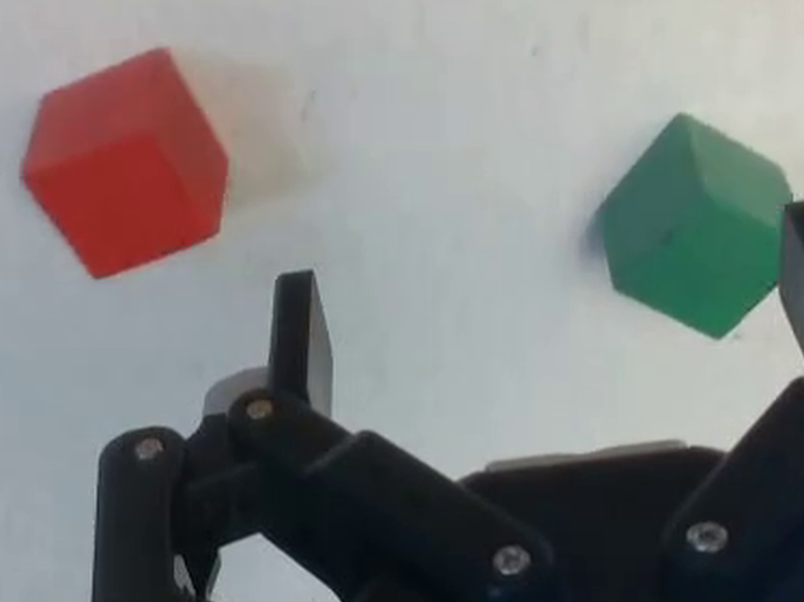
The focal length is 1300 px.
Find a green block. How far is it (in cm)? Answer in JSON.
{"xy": [691, 222], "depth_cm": 44.0}
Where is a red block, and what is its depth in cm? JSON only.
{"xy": [127, 168], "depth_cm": 42.7}
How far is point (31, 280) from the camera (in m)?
0.525
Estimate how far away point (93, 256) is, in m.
0.453
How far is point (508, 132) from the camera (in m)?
0.474
